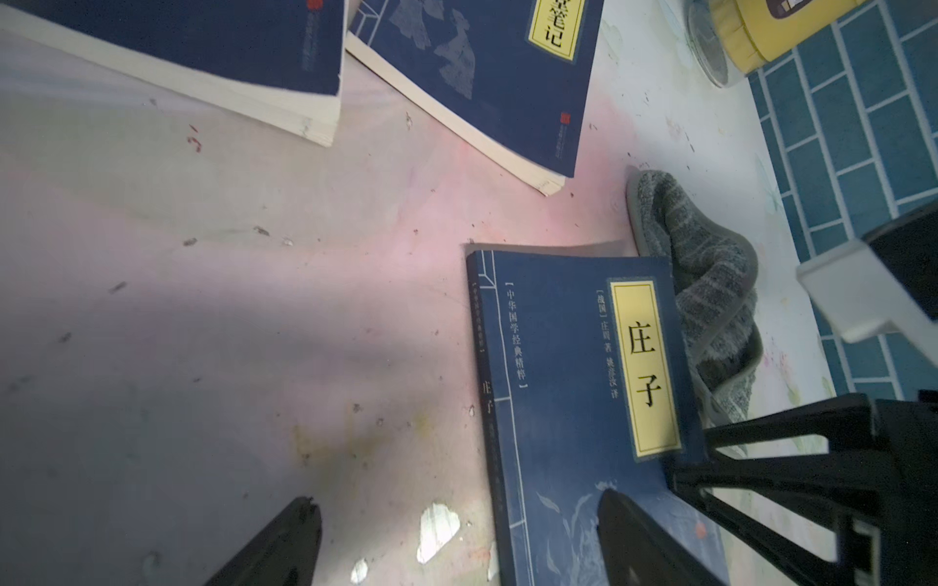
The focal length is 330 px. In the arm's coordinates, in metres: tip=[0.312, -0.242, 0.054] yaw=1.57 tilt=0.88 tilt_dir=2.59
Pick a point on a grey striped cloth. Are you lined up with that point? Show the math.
Grey striped cloth: pixel (711, 284)
Going straight down, the gripper lands at: (404, 473)
Offset right in the picture ≈ 0.200 m
Offset up in the picture ≈ 0.097 m
Picture right, in the arm's axes = (cos(yaw), sin(yaw)) = (cos(1.57), sin(1.57)) = (0.001, 1.000)
Picture up, in the arm's axes = (-sin(yaw), cos(yaw)) = (-1.000, 0.001)
Move = offset right * picture right + offset up * picture up = 0.200 * (0.001, 1.000) + 0.097 * (-1.000, 0.001) = (-0.097, 0.200) m
Target = tip + move = (0.312, -0.242) + (-0.097, 0.200) = (0.215, -0.042) m
Length of the move = sqrt((-0.097)^2 + 0.200^2) = 0.222 m
Lined up (within 0.02 m)? 0.222 >= 0.02, so no
